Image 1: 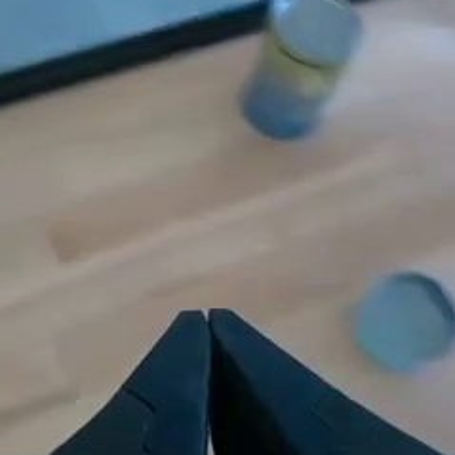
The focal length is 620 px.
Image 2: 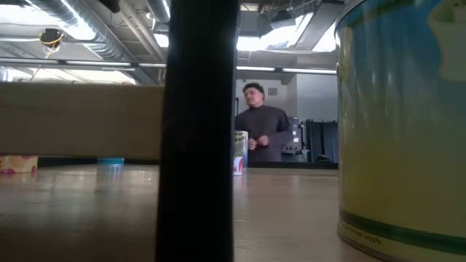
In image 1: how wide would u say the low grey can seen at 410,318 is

Approx. 7.4 cm.

